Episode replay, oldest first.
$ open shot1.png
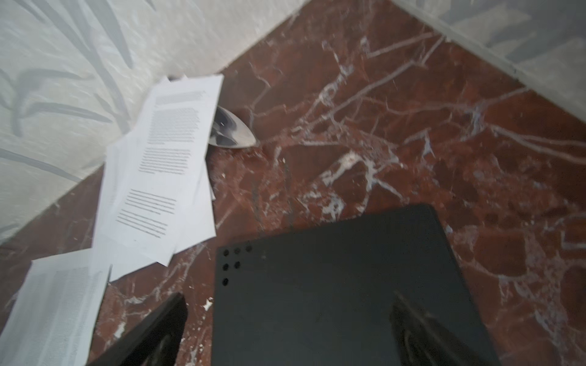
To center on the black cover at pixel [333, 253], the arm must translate right.
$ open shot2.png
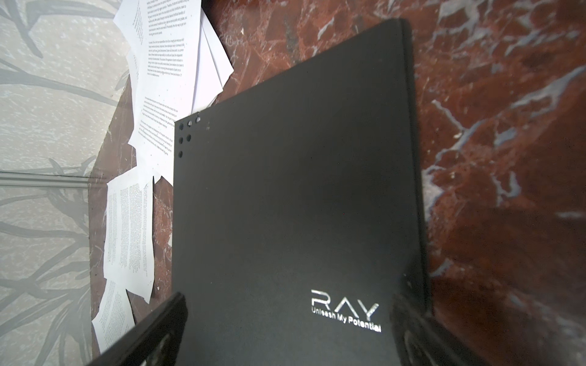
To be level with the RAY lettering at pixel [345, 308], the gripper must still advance 1.5 centimetres.
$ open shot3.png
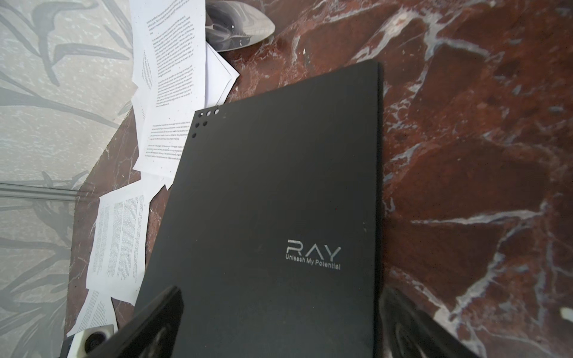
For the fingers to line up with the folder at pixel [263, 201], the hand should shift 1.2 centimetres left.
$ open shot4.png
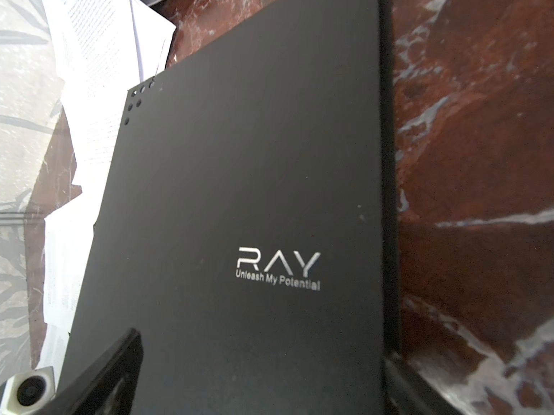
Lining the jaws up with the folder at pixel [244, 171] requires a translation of 0.2 centimetres right and 4.1 centimetres up.
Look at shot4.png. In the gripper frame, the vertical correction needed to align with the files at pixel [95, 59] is 10.1 centimetres up.
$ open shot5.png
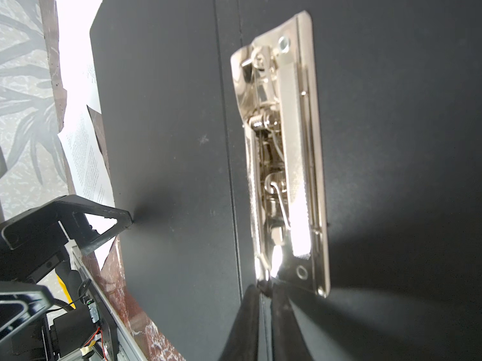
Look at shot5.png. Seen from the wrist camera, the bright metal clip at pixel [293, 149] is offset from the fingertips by 1.2 centimetres right.
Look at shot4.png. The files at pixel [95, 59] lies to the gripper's left.
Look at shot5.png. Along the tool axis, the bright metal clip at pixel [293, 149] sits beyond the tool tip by 1.1 centimetres.
